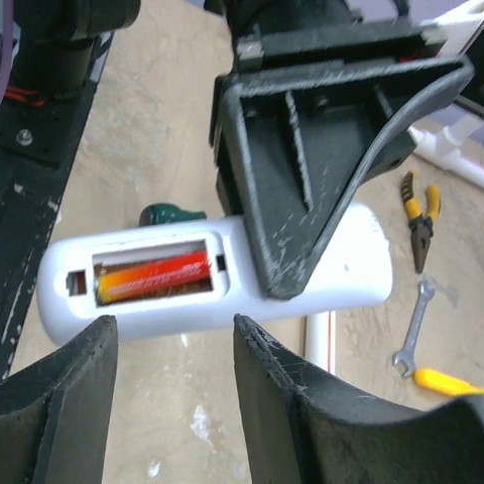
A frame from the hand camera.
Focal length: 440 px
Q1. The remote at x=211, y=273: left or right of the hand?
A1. Right.

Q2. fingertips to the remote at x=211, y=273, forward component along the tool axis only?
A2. 1.0 in.

